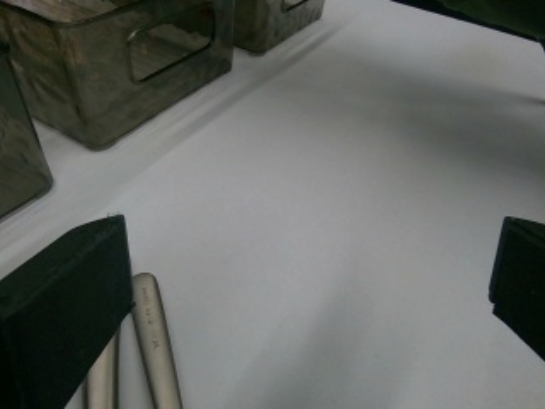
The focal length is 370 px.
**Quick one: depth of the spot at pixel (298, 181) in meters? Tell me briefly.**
Roughly 0.237 m.

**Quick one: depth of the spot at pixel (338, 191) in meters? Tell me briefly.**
Roughly 0.235 m.

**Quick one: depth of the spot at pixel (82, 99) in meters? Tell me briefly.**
Roughly 0.206 m.

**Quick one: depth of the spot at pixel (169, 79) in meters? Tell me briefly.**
Roughly 0.256 m.

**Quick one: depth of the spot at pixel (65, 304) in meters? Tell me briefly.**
Roughly 0.067 m.

